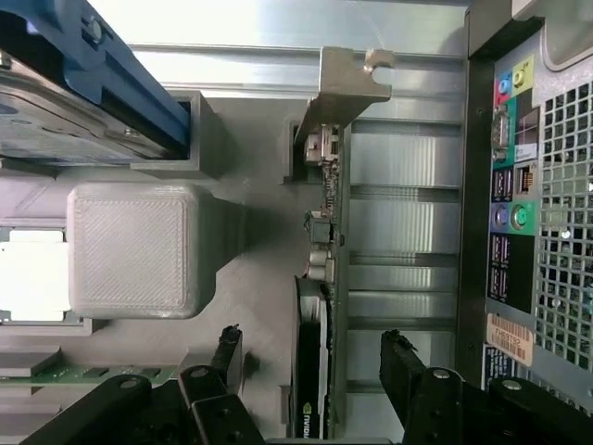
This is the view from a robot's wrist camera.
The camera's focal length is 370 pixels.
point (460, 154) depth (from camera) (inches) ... 8
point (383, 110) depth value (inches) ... 9
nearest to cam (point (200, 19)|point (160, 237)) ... point (160, 237)
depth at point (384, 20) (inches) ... 9
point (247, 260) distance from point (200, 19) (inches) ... 6
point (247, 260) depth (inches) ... 8
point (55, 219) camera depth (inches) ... 8
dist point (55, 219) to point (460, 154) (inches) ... 9
